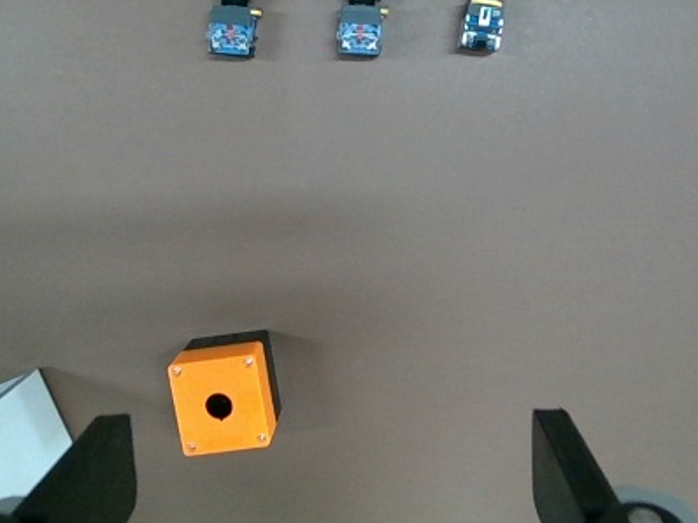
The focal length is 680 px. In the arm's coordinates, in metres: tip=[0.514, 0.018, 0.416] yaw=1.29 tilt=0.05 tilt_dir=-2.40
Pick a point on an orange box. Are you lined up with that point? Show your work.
Orange box: pixel (223, 376)
Spot straight below the gripper: (382, 201)
Error right in the image ≈ -0.126 m
Error up in the image ≈ -0.132 m
Image right, in the arm's axes = (cos(yaw), sin(yaw)) = (cos(1.29), sin(1.29)) = (0.277, 0.961)
Image up, in the arm's axes = (-sin(yaw), cos(yaw)) = (-0.961, 0.277)
Move = error right × image right + error up × image up = -0.126 × (0.277, 0.961) + (-0.132) × (-0.961, 0.277) = (0.092, -0.158) m
New position = tip + move = (0.514, 0.018) + (0.092, -0.158) = (0.606, -0.140) m
Length of the move = √(0.092² + (-0.158)²) = 0.183 m
Lined up (within 0.02 m)? 0.183 ≥ 0.02, so no
